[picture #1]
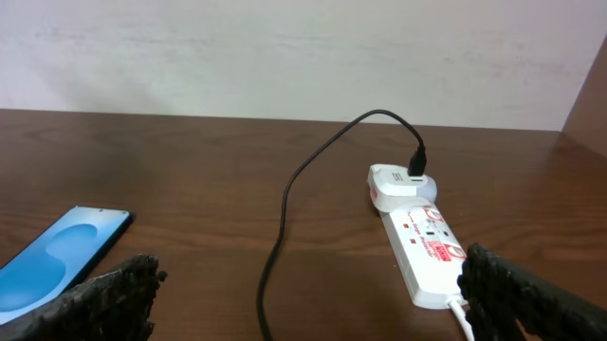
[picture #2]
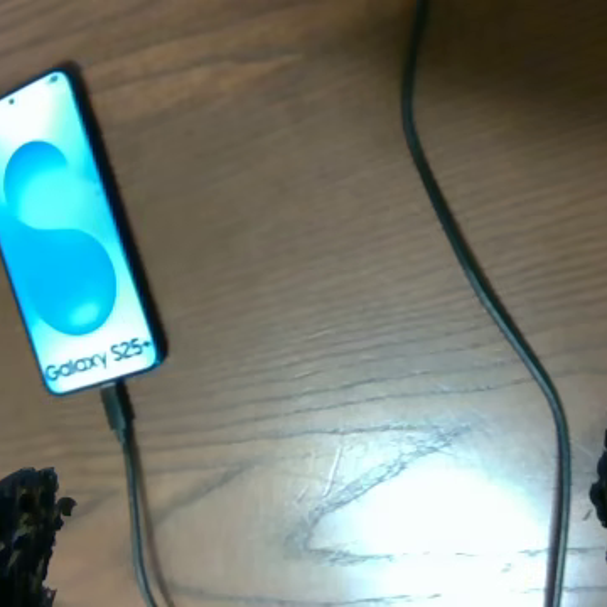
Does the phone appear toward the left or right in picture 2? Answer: left
